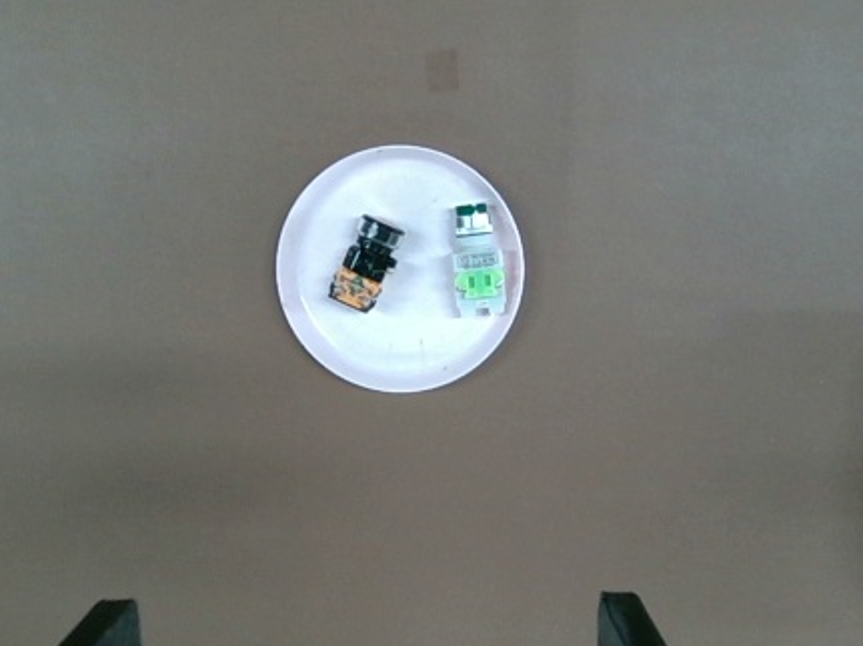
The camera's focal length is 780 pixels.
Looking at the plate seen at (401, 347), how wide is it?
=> roughly 184 mm
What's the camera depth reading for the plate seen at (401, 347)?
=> About 600 mm from the camera.
